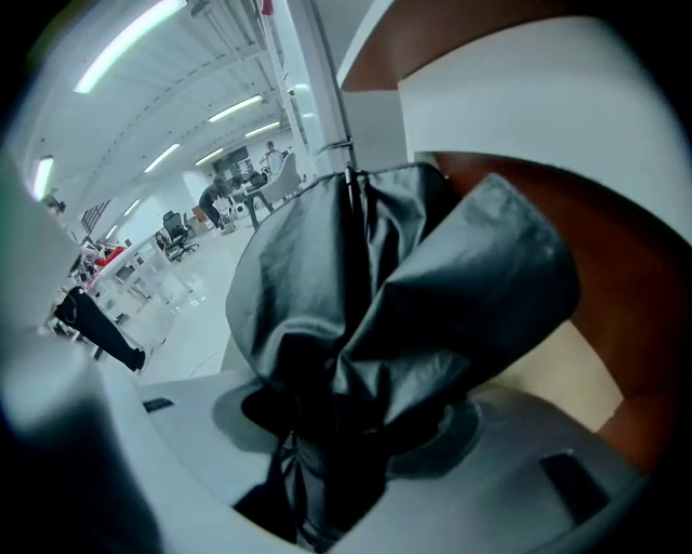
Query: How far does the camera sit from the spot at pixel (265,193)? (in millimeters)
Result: 916 mm
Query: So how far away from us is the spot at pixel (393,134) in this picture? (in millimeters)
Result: 282 mm
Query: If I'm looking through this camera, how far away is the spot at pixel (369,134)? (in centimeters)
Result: 27.6 cm
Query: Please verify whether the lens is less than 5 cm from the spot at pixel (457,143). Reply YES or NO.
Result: NO
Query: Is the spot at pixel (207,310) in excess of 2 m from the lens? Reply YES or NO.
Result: NO
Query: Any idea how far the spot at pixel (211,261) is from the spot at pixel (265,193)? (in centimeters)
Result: 189.1 cm
